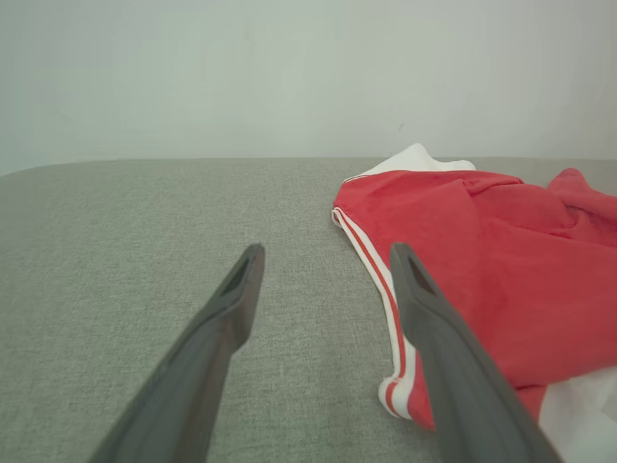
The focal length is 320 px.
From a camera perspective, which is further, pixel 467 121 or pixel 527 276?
pixel 467 121

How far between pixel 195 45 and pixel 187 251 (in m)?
0.37

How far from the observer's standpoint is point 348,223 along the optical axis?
242mm

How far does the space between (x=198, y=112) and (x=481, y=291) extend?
48.6 cm

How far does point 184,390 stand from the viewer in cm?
6.2

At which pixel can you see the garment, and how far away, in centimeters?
(528, 263), 20.4 centimeters

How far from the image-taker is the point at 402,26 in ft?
1.52

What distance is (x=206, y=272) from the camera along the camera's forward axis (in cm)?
21.2

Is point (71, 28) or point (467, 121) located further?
point (467, 121)

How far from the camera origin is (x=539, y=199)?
23.6cm

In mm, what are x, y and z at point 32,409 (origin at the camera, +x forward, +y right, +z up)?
(148, -132, -85)

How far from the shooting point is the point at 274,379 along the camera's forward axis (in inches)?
6.28

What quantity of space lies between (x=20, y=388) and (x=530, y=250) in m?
0.31

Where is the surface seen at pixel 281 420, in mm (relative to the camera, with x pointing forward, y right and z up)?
(145, -12, -88)

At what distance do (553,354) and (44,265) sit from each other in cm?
32.2

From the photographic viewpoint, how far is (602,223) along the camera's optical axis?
229mm

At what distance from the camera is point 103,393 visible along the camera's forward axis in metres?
0.15

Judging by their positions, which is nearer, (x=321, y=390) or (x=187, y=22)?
(x=321, y=390)
